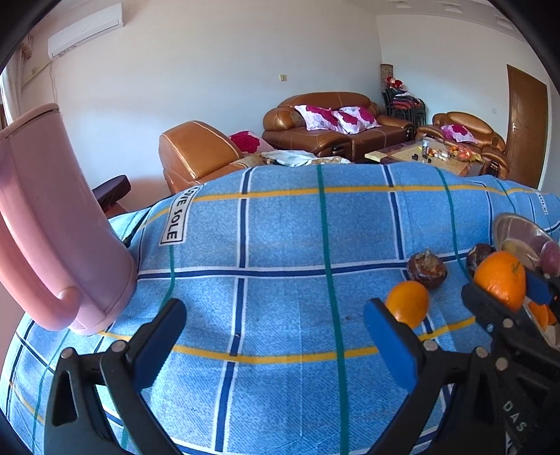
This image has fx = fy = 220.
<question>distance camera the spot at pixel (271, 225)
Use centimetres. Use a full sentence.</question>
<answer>The spot at pixel (271, 225) is at a depth of 20.7 centimetres.</answer>
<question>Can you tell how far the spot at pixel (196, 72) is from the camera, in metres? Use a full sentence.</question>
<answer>The spot at pixel (196, 72) has a depth from the camera of 1.577 metres.</answer>
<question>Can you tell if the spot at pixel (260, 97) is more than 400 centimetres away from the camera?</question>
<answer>Nope</answer>
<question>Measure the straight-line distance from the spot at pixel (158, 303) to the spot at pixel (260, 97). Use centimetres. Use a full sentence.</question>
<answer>Measured point to point, the spot at pixel (158, 303) and the spot at pixel (260, 97) are 256.8 centimetres apart.</answer>
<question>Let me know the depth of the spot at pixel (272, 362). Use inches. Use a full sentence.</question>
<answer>The spot at pixel (272, 362) is at a depth of 5.4 inches.</answer>
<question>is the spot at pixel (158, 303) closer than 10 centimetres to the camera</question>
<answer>Nope</answer>
